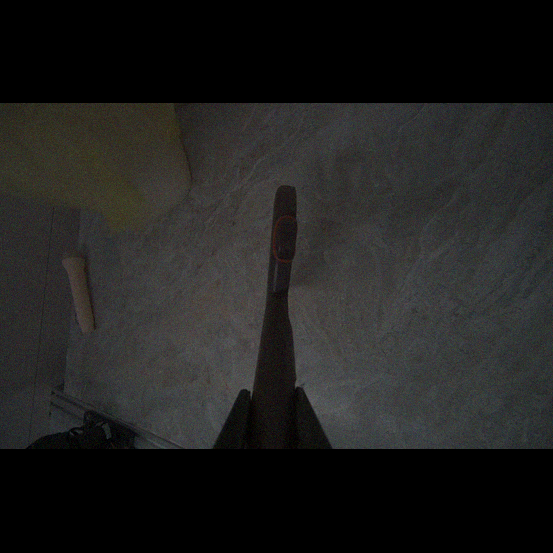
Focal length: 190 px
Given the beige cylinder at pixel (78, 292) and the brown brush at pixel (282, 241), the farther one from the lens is the beige cylinder.
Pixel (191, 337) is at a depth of 16.1 inches.
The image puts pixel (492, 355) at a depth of 8.9 inches.
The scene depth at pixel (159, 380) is 17.3 inches.
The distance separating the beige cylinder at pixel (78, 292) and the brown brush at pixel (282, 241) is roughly 27.9 inches.
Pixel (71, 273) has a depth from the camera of 22.5 inches.
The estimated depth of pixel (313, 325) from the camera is 12.3 inches.
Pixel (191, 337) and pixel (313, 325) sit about 10.0 inches from each other.
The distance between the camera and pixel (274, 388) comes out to 3.3 inches.
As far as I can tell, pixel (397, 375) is 10.3 inches from the camera.
